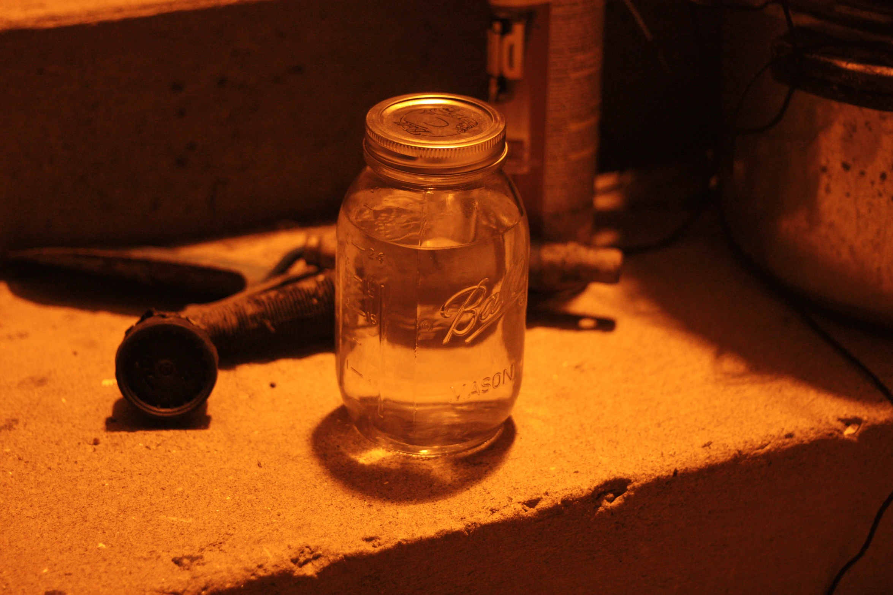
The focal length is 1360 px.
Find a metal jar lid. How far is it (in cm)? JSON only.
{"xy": [435, 134], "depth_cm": 65.0}
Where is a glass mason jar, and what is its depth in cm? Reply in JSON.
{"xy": [431, 278], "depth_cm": 69.0}
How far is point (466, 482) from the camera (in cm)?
71.0
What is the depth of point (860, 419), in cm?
75.9
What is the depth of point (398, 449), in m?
0.727
